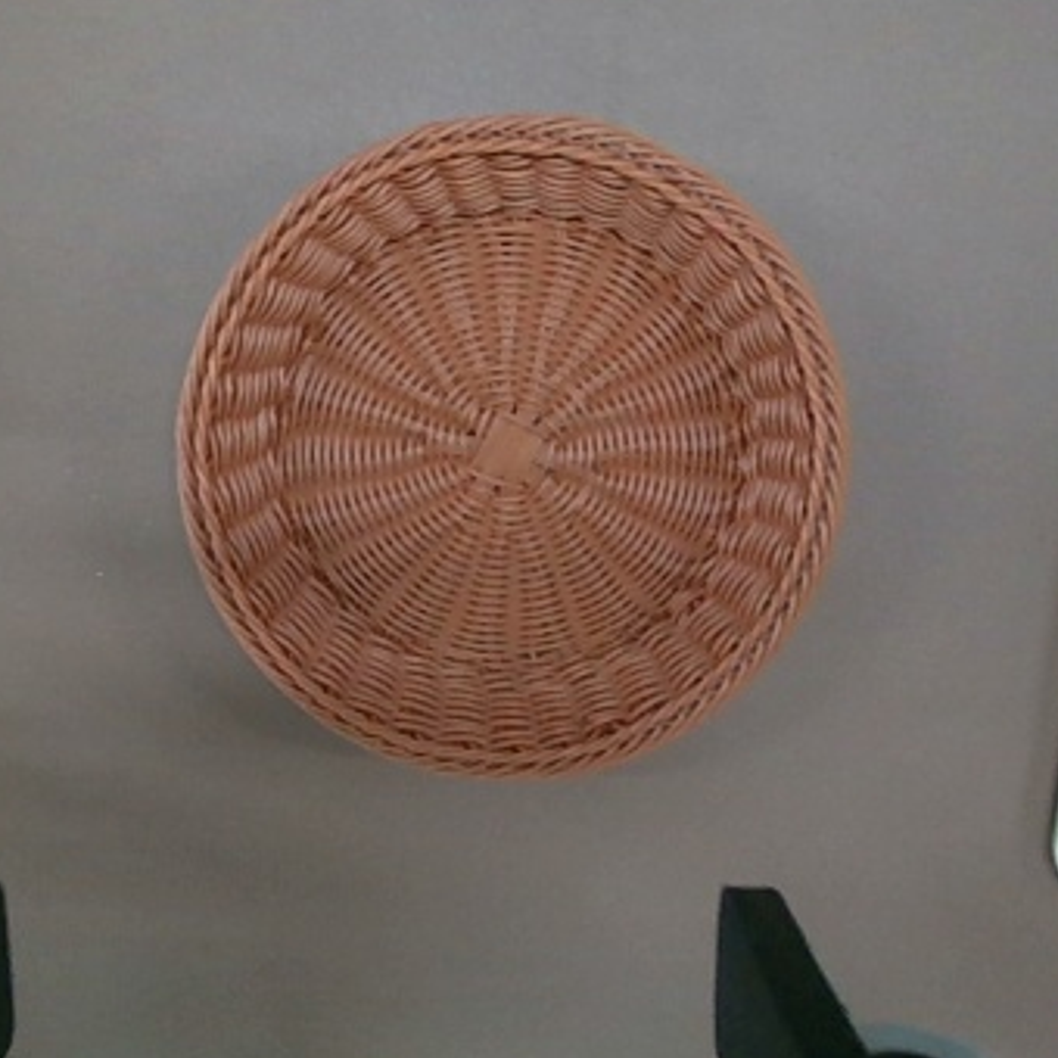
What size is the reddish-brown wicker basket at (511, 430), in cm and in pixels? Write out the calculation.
Real size ≈ 28.8 cm
Opposite edges: (182, 446), (844, 446)
Apparent size = 844 - 182 = 662 px
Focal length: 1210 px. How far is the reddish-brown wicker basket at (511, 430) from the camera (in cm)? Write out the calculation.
Distance = focal length × real size / apparent size = 1210 × 28.8 / 662 = 52.6 cm
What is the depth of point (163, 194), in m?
0.563
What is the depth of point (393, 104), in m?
0.556
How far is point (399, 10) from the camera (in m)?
0.549
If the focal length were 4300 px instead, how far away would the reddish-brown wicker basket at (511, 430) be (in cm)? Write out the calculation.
Distance = focal length × real size / apparent size = 4300 × 28.8 / 662 = 187.1 cm
